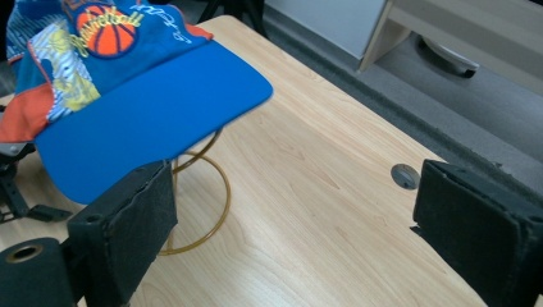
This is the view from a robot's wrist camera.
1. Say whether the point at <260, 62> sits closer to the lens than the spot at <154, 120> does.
no
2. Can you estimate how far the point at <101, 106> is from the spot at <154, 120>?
0.039 meters
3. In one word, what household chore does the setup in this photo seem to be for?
Ironing
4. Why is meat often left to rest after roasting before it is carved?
Resting helps the meat keep more of its juices when it is cut.
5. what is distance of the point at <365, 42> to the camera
1.468 meters
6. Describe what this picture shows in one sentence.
Two black gripper fingers reach over a light wood-look table, where a colourful garment with a basketball print lies on a blue board with rounded corners.
